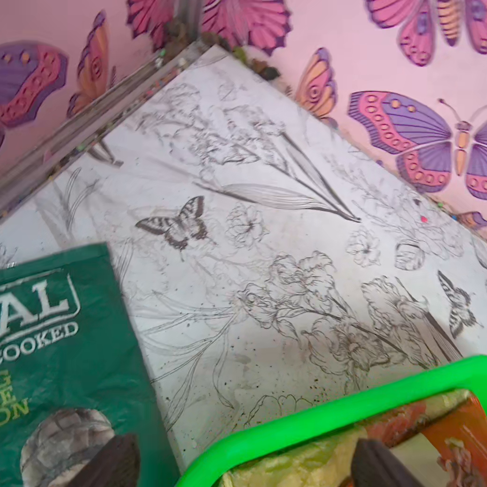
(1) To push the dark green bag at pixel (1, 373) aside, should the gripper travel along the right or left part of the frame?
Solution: left
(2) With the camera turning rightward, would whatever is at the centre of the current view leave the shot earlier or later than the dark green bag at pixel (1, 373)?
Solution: later
